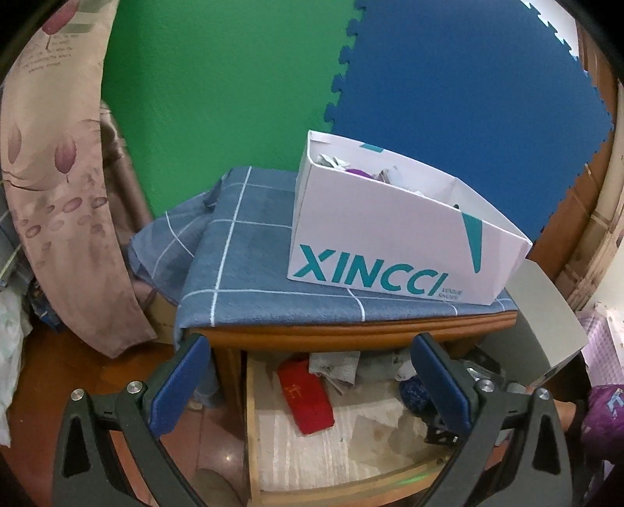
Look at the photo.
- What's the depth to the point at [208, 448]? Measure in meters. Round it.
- 0.41 meters.
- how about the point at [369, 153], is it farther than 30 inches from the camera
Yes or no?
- No.
